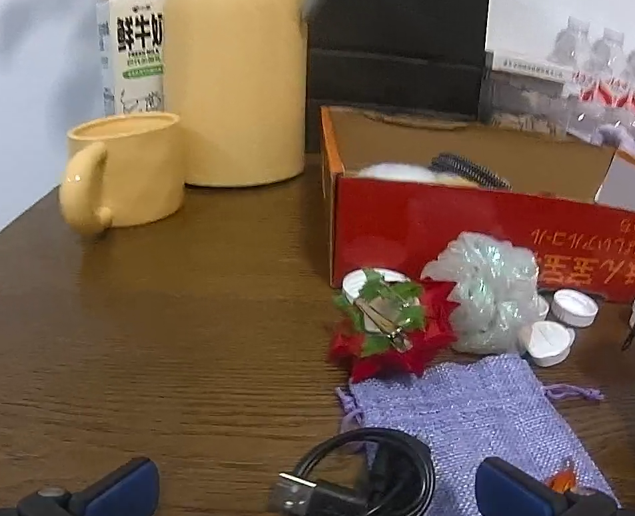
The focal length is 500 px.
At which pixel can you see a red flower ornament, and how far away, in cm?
(388, 328), 20.2 cm

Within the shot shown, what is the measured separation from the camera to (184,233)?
0.367m

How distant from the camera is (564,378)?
0.227m

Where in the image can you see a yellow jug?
[242,61]

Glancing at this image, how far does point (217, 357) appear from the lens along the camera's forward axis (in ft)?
0.771

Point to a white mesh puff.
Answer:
(488, 295)

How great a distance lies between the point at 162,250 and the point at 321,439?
20.4cm

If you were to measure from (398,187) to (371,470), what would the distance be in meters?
0.155

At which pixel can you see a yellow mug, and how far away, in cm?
(128, 175), 35.8 cm

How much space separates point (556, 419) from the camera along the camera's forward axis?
0.625 ft

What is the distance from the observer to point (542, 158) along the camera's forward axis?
1.576ft

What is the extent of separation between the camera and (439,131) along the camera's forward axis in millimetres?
470

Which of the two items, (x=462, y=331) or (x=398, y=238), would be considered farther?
(x=398, y=238)

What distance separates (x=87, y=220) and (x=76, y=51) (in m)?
0.474

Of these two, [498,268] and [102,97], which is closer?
[498,268]

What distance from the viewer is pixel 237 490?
0.165 meters

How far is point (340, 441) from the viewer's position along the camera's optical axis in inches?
6.65

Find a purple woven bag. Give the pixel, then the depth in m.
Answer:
(462,415), 0.194 m

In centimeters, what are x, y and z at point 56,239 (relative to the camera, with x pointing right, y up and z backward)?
(-20.8, 2.2, -36.0)

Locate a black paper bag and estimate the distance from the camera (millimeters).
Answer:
[402,8], 524 millimeters

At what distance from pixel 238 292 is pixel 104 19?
1.273ft

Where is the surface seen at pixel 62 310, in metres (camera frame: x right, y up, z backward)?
(-0.153, -0.027, -0.270)

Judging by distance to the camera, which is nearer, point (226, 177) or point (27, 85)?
point (226, 177)
